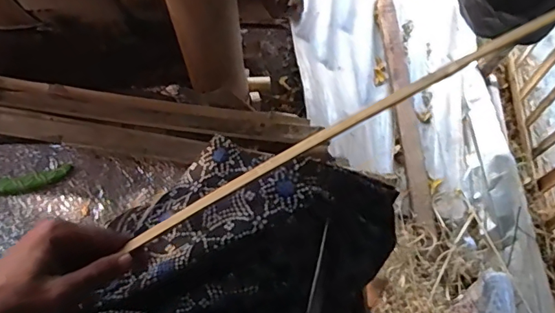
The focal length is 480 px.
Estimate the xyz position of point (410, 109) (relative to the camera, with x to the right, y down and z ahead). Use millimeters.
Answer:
(376, -131, 1365)

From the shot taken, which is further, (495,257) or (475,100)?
(475,100)

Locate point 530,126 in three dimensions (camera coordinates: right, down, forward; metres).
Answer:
(0.728, -0.085, 1.388)

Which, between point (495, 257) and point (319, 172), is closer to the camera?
point (319, 172)

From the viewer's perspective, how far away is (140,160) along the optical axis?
67.9 cm

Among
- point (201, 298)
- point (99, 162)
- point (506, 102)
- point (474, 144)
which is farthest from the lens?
point (506, 102)

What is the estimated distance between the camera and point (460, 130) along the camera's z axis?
134.7 centimetres

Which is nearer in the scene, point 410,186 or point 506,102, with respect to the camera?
point 410,186

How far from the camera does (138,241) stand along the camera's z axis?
1.243 feet

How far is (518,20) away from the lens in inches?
37.86

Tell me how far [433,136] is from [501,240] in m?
0.343

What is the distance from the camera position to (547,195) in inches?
51.70

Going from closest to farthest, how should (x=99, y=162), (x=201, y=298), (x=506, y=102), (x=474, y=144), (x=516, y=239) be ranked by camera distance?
(x=201, y=298) < (x=99, y=162) < (x=516, y=239) < (x=474, y=144) < (x=506, y=102)

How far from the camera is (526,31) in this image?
0.406 metres

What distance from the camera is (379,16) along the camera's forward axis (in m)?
1.497

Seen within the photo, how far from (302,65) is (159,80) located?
538 mm

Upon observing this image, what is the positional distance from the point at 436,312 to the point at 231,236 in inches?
30.68

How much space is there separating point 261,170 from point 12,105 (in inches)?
18.67

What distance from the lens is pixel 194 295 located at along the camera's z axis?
446mm

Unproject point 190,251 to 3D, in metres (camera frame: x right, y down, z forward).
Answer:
(-0.081, 0.089, 0.445)

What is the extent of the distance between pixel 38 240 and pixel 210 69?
1.124ft

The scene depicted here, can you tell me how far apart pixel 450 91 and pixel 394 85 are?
0.544 feet

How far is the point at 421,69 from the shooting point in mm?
1458
